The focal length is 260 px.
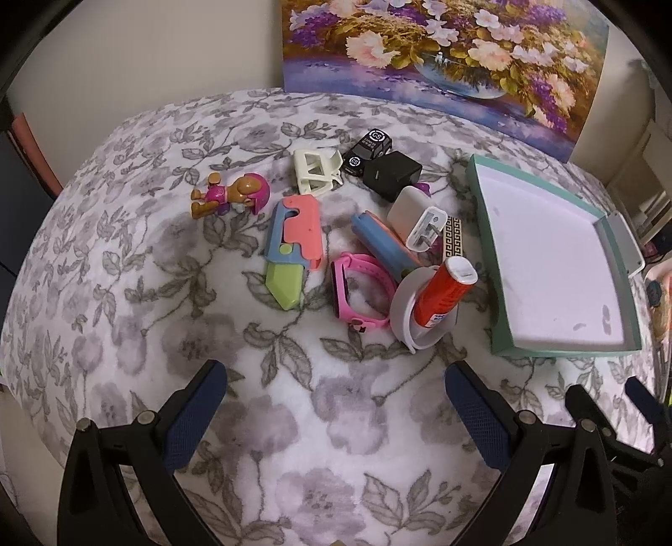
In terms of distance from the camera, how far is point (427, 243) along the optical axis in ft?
0.68

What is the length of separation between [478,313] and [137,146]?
59.3 cm

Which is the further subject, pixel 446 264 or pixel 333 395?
pixel 333 395

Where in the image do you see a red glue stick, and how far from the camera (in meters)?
[445, 290], 0.137 meters

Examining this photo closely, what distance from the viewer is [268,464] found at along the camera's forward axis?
149mm

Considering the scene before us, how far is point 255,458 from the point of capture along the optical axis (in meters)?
0.15

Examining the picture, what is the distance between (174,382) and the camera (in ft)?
0.56

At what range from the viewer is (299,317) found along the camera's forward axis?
199 mm

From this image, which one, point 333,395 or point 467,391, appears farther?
point 333,395

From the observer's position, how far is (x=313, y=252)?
202mm

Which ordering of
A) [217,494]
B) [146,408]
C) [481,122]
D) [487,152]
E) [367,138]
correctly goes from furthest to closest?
[481,122] → [487,152] → [367,138] → [146,408] → [217,494]

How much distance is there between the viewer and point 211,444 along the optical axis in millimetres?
152

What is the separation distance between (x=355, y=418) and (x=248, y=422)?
78mm

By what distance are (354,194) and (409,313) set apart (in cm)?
14.9

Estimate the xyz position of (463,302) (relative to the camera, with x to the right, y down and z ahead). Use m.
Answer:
(0.112, 0.012, 0.206)

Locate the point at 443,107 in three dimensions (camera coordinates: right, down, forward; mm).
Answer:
(193, -322, 346)

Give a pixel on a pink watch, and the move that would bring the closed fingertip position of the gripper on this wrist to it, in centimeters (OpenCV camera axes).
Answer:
[361, 290], offset (2.2, -3.3, 7.9)

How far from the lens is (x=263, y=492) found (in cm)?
13.9

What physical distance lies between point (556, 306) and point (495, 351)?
112 millimetres
